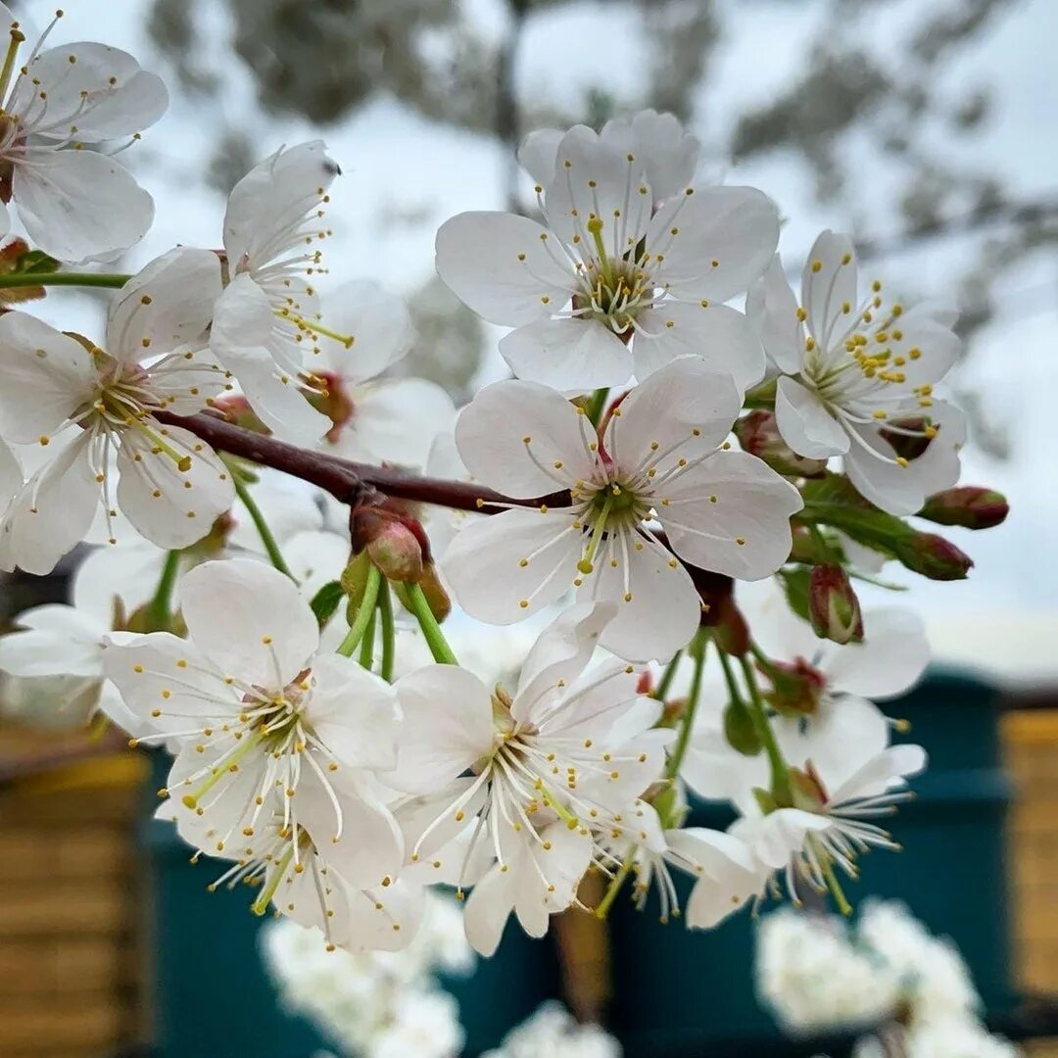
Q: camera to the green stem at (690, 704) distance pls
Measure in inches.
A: 6.9
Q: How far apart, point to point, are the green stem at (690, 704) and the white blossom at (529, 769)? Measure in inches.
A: 1.1
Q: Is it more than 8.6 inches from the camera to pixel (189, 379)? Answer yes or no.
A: No
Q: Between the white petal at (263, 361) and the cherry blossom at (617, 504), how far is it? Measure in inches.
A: 1.4
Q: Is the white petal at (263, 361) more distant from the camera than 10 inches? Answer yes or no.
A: No
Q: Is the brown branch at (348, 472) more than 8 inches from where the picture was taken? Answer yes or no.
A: No
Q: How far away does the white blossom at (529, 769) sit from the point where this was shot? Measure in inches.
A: 6.0
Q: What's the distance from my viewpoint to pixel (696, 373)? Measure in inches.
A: 5.5
